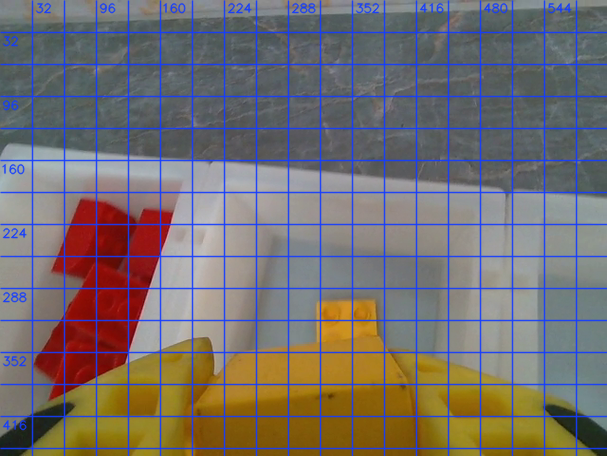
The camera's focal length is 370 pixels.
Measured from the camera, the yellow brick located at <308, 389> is 6.3 centimetres away.
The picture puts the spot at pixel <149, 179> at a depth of 17.0 centimetres.
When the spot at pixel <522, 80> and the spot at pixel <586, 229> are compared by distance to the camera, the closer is the spot at pixel <586, 229>.
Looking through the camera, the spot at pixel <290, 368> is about 7.5 centimetres away.
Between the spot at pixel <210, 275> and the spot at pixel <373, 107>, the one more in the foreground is the spot at pixel <210, 275>.
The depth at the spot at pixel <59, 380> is 18.2 centimetres.
